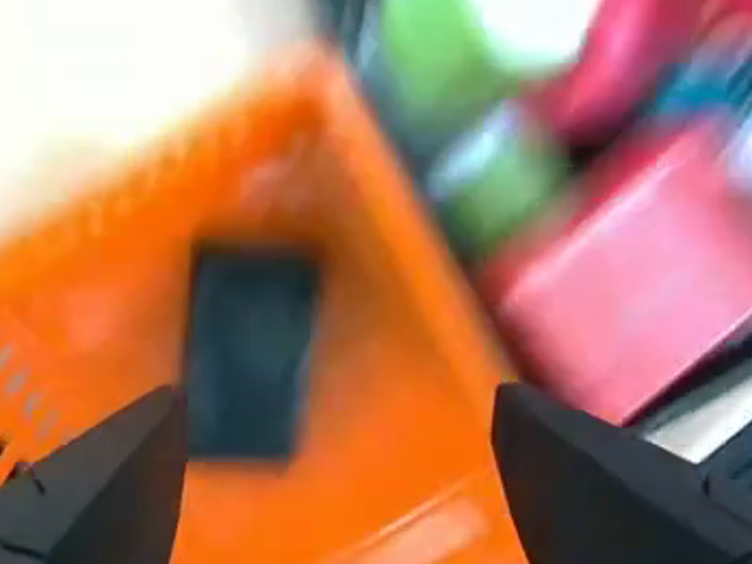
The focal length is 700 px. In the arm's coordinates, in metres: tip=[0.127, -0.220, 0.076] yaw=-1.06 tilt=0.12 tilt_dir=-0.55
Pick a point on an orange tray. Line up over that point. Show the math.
Orange tray: at (349, 562)
Going straight down, the gripper lands at: (290, 276)
Offset right in the picture ≈ 0.020 m
Offset up in the picture ≈ -0.095 m
Picture right, in the arm's axes = (cos(yaw), sin(yaw)) = (cos(-1.06), sin(-1.06)) = (0.489, -0.872)
Picture up, in the arm's axes = (-sin(yaw), cos(yaw)) = (0.872, 0.489)
Move = offset right · picture right + offset up · picture up = 0.020 · (0.489, -0.872) + (-0.095) · (0.872, 0.489) = (-0.073, -0.064) m
Target = tip + move = (0.127, -0.220) + (-0.073, -0.064) = (0.054, -0.284) m
Length of the move = √((-0.073)² + (-0.064)²) = 0.097 m
Already lined up (within 0.02 m)? 0.097 ≥ 0.02, so no
